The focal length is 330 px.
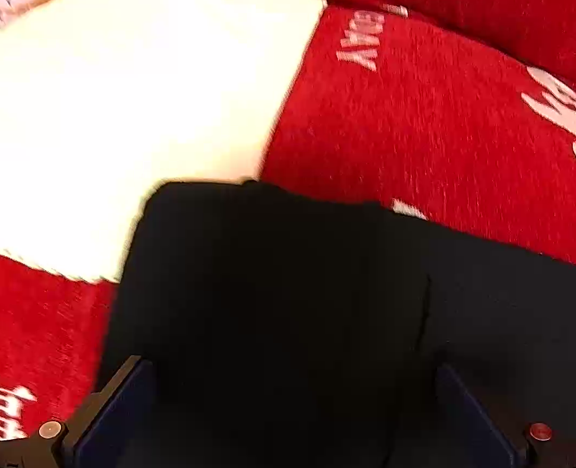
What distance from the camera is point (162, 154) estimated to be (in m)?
0.183

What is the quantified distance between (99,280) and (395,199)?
160 mm

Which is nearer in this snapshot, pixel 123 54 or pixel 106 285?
pixel 106 285

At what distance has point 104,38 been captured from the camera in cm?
23.7

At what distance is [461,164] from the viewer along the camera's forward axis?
181 mm

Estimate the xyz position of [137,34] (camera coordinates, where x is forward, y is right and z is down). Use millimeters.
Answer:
(240, -134, -181)

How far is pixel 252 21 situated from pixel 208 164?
16.7 cm

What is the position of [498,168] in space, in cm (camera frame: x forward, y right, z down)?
(18.2, 13.4, -4.5)

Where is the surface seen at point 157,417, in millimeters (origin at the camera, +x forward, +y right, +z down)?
(107, -51, 69)

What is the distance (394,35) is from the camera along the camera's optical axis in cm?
25.7

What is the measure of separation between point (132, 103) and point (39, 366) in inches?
6.93

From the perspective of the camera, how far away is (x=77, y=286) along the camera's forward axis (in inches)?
5.95

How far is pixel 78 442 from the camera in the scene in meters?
0.058

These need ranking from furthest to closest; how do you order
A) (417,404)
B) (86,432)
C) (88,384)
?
(88,384), (417,404), (86,432)

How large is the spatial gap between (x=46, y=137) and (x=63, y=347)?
148 millimetres

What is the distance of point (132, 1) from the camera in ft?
0.883

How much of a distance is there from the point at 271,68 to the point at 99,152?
0.432ft

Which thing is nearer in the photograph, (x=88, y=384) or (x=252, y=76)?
(x=88, y=384)

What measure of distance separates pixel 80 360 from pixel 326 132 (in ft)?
0.604

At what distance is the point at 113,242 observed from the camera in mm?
160

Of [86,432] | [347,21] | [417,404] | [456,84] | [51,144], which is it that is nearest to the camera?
[86,432]

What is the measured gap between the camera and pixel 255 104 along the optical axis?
202 millimetres

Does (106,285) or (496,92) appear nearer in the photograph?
(106,285)
